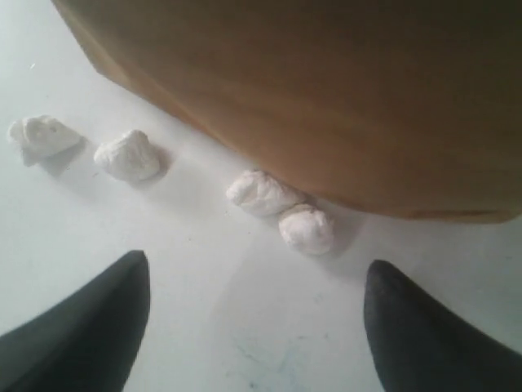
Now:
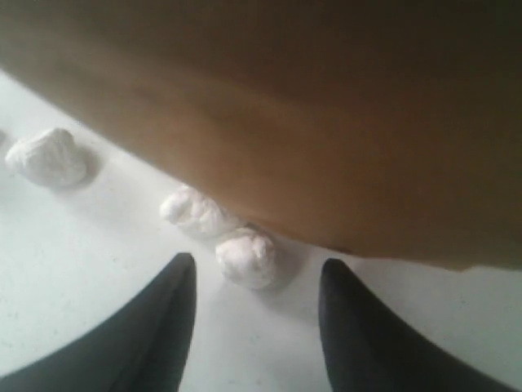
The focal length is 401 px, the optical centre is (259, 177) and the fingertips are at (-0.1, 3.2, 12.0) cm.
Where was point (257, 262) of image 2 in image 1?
[320, 230]
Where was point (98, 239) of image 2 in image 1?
[174, 223]
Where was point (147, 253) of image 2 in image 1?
[217, 232]
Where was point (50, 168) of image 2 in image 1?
[131, 164]
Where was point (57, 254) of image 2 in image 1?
[140, 237]
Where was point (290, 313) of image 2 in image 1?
[350, 274]
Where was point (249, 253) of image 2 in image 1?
[312, 223]
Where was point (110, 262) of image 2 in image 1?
[186, 241]
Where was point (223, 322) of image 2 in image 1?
[290, 285]
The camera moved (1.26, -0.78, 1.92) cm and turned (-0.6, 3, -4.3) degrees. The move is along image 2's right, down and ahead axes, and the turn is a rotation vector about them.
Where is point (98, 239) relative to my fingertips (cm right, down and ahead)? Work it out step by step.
In image 1: (174, 223)
Lens distortion: small
Corrected for the turn = (174, 223) rotated by (0.6, -3, 4.3) degrees = (149, 212)
Disparity in x = 149 - 98 = 51 px
Pixels from centre = 149 - 259 = -110 px
Depth = (focal length · move right - pixels from centre · move ahead) / disparity = (401 · 1.26 - (-110) · 1.92) / 51 = (505.26 - (-211.2)) / 51 = 716.46 / 51 = 14.0 cm
Right of the camera = (x - centre x) · depth / focal length = (98 - 259) · 14.0 / 401 = -5.6 cm
Down from the camera = (y - centre y) · depth / focal length = (239 - 177) · 14.0 / 401 = 2.2 cm
Offset = (right, down, depth) - fingertips = (-5.6, 2.2, 14.0) - (-0.1, 3.2, 12.0) = (-5.5, -1.0, 2.0) cm
Would the fingertips close on that exact spot? no
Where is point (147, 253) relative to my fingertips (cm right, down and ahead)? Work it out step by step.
In image 1: (217, 232)
Lens distortion: small
Corrected for the turn = (217, 232) rotated by (0.6, -3, 4.3) degrees = (192, 224)
Disparity in x = 192 - 147 = 45 px
Pixels from centre = 192 - 259 = -67 px
Depth = (focal length · move right - pixels from centre · move ahead) / disparity = (401 · 1.26 - (-67) · 1.92) / 45 = (505.26 - (-128.64)) / 45 = 633.9 / 45 = 14.1 cm
Right of the camera = (x - centre x) · depth / focal length = (147 - 259) · 14.1 / 401 = -3.9 cm
Down from the camera = (y - centre y) · depth / focal length = (253 - 177) · 14.1 / 401 = 2.7 cm
Offset = (right, down, depth) - fingertips = (-3.9, 2.7, 14.1) - (-0.1, 3.2, 12.0) = (-3.8, -0.5, 2.1) cm
Would the fingertips close on that exact spot? no
